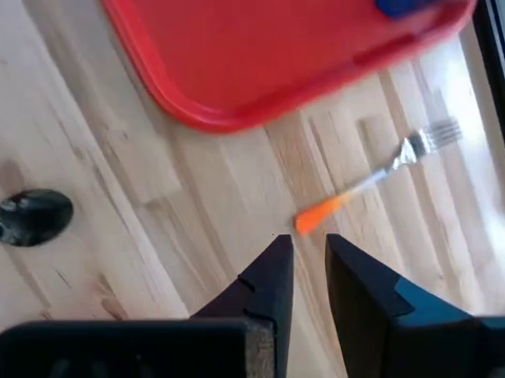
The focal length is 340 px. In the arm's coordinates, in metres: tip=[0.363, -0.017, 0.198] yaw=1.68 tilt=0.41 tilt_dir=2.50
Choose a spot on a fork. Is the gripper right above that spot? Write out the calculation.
Fork: pixel (433, 137)
Where the gripper would land: (226, 195)
Gap right in the image: about 0.232 m
Gap up in the image: about 0.061 m
Image right, in the arm's axes = (cos(yaw), sin(yaw)) = (cos(1.68), sin(1.68)) = (-0.109, 0.994)
Image up, in the arm's axes = (-sin(yaw), cos(yaw)) = (-0.994, -0.109)
Move = gap right * image right + gap up * image up = 0.232 * (-0.109, 0.994) + 0.061 * (-0.994, -0.109) = (-0.086, 0.224) m
Goal = tip + move = (0.363, -0.017) + (-0.086, 0.224) = (0.277, 0.207) m
Distance to move = sqrt((-0.086)^2 + 0.224^2) = 0.240 m
Lined up (within 0.02 m)? 0.240 >= 0.02, so no
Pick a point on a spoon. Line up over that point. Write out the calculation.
Spoon: pixel (34, 214)
Where the gripper would land: (226, 195)
Gap right in the image: about -0.144 m
Gap up in the image: about -0.009 m
Image right, in the arm's axes = (cos(yaw), sin(yaw)) = (cos(1.68), sin(1.68)) = (-0.109, 0.994)
Image up, in the arm's axes = (-sin(yaw), cos(yaw)) = (-0.994, -0.109)
Move = gap right * image right + gap up * image up = -0.144 * (-0.109, 0.994) + (-0.009) * (-0.994, -0.109) = (0.025, -0.142) m
Goal = tip + move = (0.363, -0.017) + (0.025, -0.142) = (0.388, -0.159) m
Distance to move = sqrt(0.025^2 + (-0.142)^2) = 0.144 m
Lined up already (within 0.02 m)? 0.144 >= 0.02, so no
